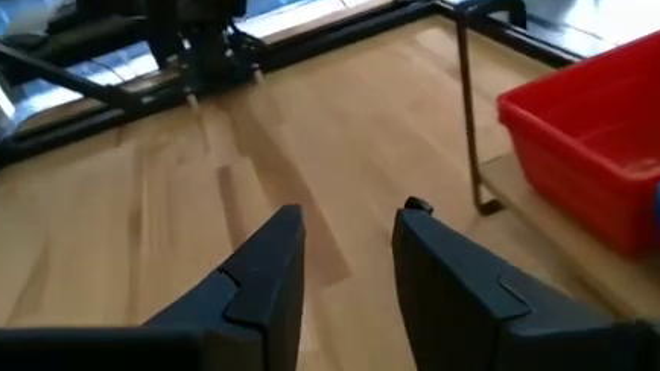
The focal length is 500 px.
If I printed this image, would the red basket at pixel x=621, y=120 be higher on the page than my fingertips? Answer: Yes.
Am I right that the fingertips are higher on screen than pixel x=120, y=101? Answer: No.
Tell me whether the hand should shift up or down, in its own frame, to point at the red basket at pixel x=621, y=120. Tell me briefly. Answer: You'd move down.
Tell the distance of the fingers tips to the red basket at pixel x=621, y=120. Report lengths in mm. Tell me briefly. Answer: About 336 millimetres from the red basket.
